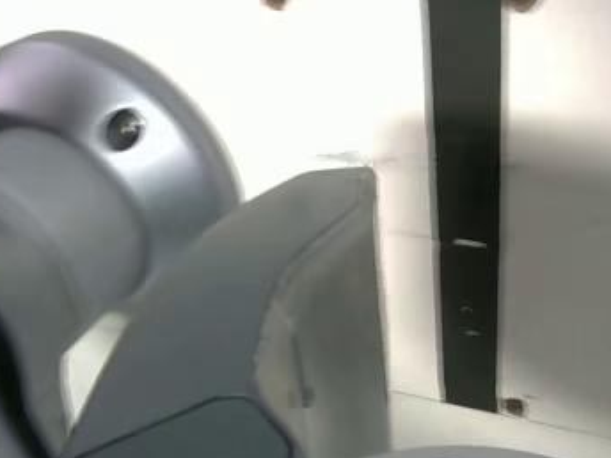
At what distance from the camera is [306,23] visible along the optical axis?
184 mm

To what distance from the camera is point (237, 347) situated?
81mm

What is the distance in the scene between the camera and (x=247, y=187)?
0.730 ft

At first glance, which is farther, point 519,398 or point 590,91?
point 519,398

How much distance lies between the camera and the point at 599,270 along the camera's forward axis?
186 millimetres

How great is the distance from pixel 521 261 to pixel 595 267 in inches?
0.81

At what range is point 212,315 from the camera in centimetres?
8.6

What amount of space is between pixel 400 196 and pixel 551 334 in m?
0.063

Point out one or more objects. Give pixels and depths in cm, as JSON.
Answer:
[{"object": "narrow black strip", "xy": [466, 167], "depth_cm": 18.6}]

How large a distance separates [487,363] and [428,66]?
0.100 meters

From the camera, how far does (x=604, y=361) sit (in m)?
0.201

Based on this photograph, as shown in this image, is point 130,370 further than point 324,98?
No

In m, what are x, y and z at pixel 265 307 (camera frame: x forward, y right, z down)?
(0.085, -0.005, 0.010)

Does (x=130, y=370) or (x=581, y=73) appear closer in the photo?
(x=130, y=370)

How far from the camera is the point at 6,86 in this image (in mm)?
213

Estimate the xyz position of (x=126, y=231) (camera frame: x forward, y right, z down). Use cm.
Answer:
(21.3, -5.3, 0.1)

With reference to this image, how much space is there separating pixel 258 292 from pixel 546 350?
0.147 m

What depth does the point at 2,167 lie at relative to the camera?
194mm
